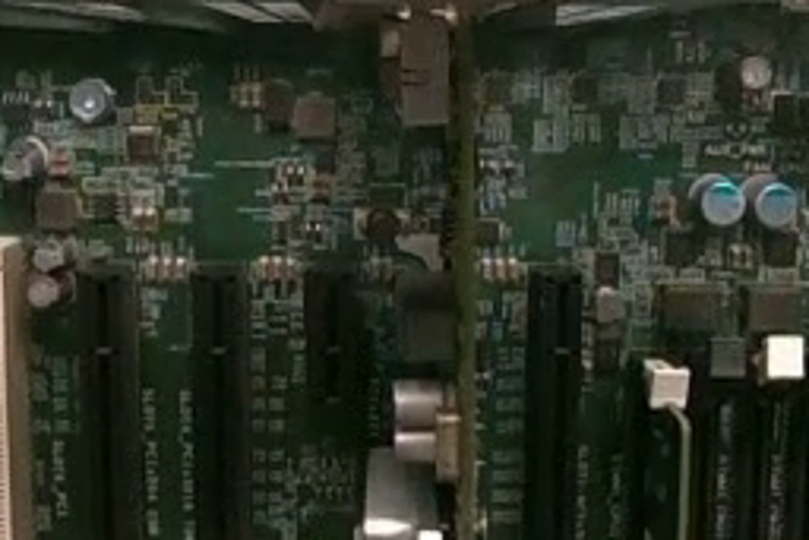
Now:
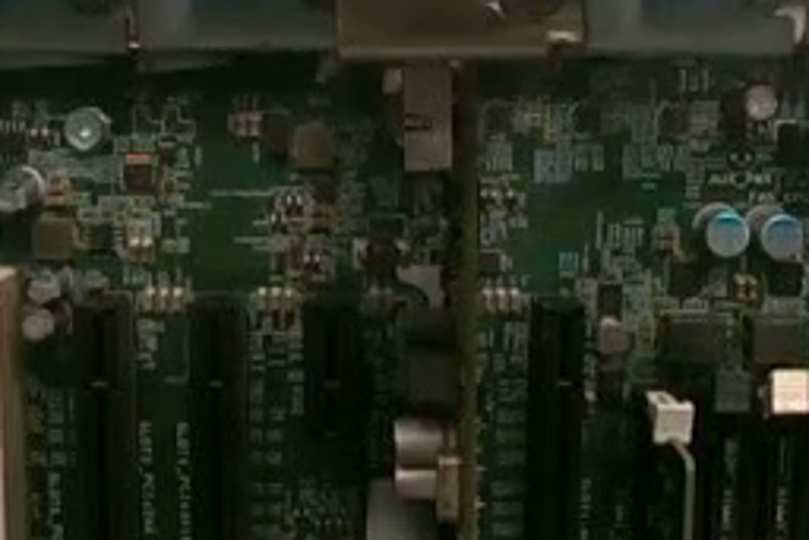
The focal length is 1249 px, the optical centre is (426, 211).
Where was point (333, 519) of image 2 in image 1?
[334, 486]
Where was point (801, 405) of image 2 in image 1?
[795, 371]
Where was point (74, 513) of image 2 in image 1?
[78, 480]
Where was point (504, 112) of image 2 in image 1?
[502, 83]
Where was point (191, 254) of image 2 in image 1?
[193, 223]
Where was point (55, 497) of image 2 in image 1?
[59, 464]
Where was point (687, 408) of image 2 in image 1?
[683, 374]
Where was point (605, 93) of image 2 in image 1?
[602, 64]
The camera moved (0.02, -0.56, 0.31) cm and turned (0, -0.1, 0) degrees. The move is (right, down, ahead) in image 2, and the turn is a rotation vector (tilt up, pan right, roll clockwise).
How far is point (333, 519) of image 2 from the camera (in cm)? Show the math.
In image 1: (334, 486)
Lens distortion: small
Without the rotation = (334, 486) rotated by (0, 0.1, 0) degrees = (336, 486)
Disparity in y = 486 - 519 = -33 px
Pixels from centre = 486 - 211 = 275 px
Depth = (focal length * move down - pixels from centre * move ahead) / disparity = (1249 * (-0.56) - 275 * 0.31) / (-33) = (-699.44 - 85.25) / (-33) = -784.69 / (-33) = 23.8 cm
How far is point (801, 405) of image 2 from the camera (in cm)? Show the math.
In image 1: (795, 371)
Lens distortion: small
Without the rotation = (795, 371) rotated by (0, 0.1, 0) degrees = (797, 371)
Disparity in y = 371 - 405 = -34 px
Pixels from centre = 371 - 211 = 160 px
Depth = (focal length * move down - pixels from centre * move ahead) / disparity = (1249 * (-0.56) - 160 * 0.31) / (-34) = (-699.44 - 49.6) / (-34) = -749.04 / (-34) = 22.0 cm
